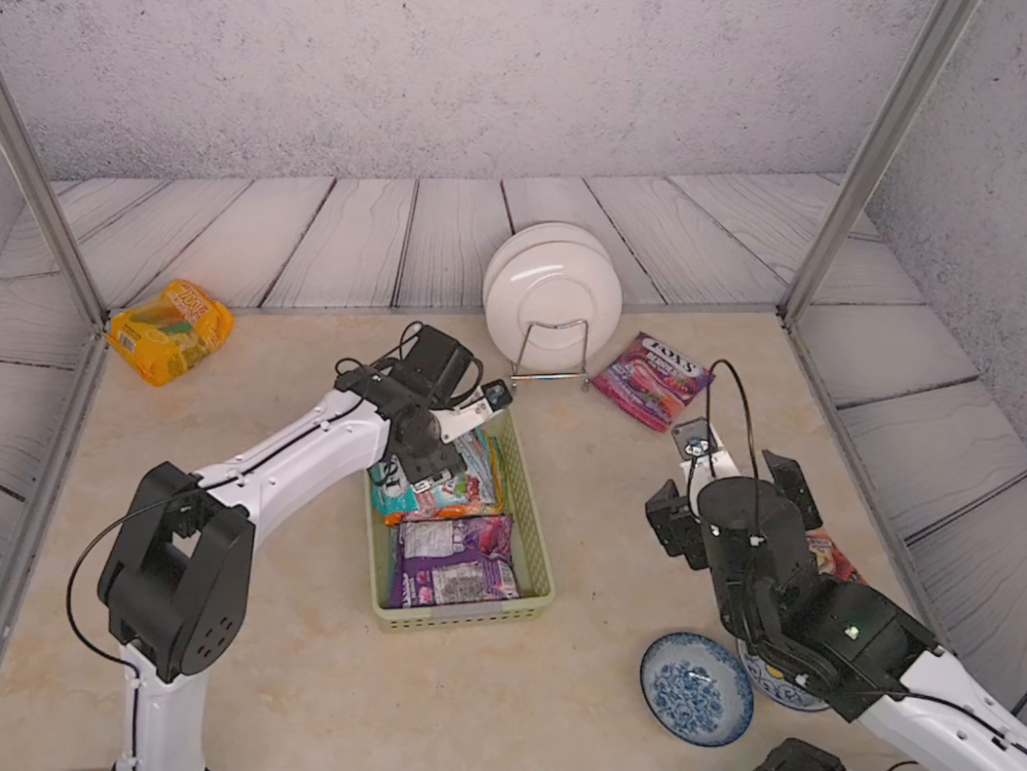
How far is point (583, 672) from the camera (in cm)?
85.5
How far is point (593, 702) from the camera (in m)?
0.835
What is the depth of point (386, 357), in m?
0.735
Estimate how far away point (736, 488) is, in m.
0.564
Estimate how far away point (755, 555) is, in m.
0.534
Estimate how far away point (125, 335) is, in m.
1.129
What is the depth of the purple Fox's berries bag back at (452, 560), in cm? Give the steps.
True span: about 10.8 cm
Endpoints: (449, 516), (456, 605)
Span in the image = sqrt((456 - 449)^2 + (605 - 516)^2) = 89 px
Focal length: about 740 px
Depth = focal length * true span / span in the image = 740 * 10.8 / 89 = 89.8 cm
